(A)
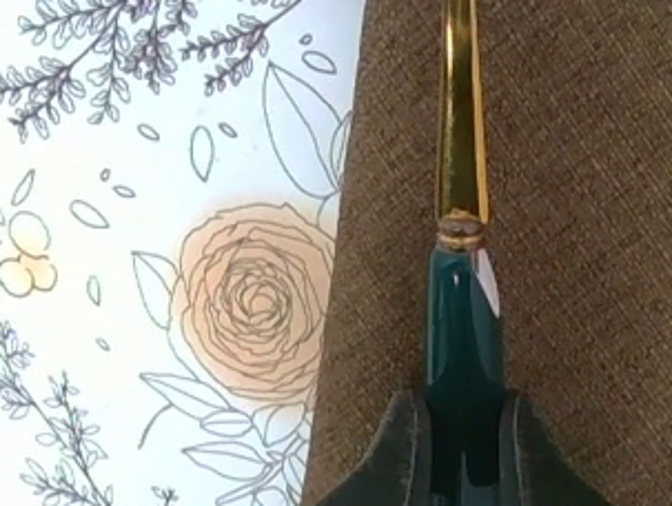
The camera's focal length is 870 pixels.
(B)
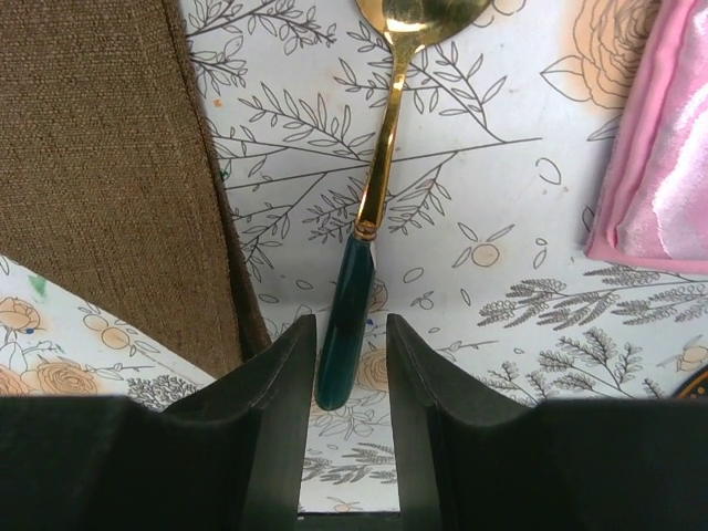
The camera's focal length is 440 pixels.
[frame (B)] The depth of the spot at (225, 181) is 138 mm.
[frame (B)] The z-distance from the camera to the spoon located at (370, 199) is 135 mm.
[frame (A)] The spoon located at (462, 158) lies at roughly 136 mm from the camera.
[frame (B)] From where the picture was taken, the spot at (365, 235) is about 140 mm away.
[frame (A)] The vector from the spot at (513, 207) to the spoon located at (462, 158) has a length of 17 mm.
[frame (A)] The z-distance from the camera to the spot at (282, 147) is 165 mm.
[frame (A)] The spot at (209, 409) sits 179 mm from the camera.
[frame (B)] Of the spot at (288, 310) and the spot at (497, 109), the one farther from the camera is the spot at (288, 310).
